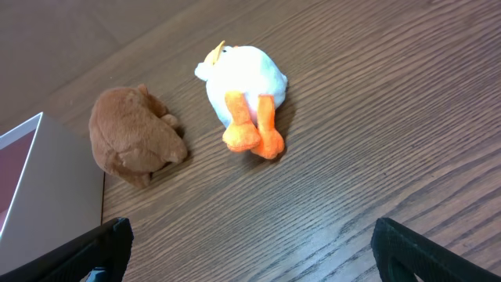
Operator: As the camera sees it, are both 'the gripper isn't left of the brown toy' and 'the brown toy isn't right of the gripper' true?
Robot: yes
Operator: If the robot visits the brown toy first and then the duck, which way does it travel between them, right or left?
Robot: right
